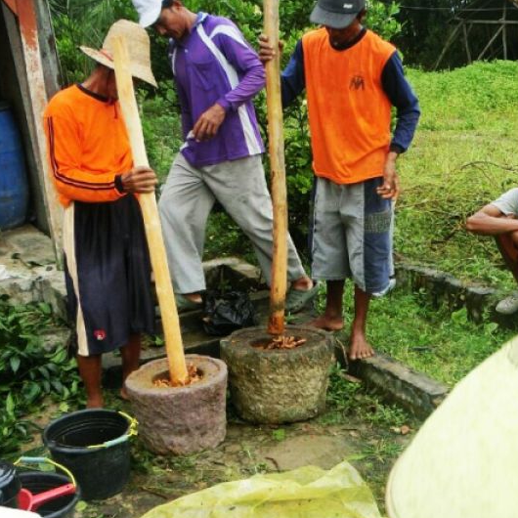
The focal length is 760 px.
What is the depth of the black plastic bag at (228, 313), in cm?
447.3
